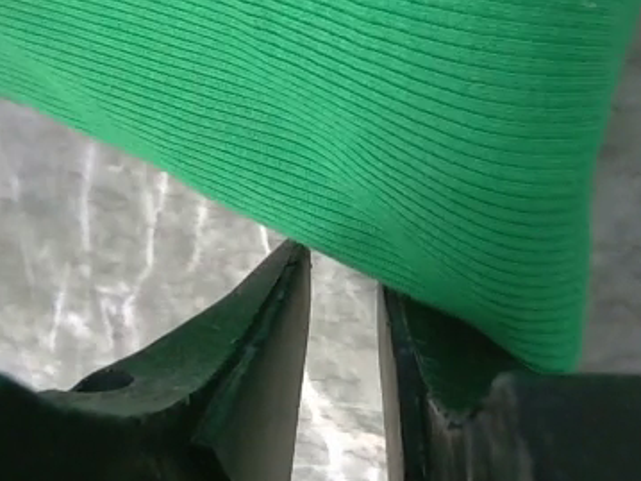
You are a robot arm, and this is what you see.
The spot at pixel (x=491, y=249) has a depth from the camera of 10.2 centimeters.
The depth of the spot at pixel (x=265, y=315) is 10.7 centimeters.
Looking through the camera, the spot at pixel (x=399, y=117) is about 10.0 centimeters away.
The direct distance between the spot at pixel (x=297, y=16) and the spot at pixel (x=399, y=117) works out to 2.3 centimeters.
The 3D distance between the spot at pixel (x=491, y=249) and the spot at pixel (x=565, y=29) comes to 3.3 centimeters.
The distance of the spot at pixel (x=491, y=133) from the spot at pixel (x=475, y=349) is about 2.9 centimeters.
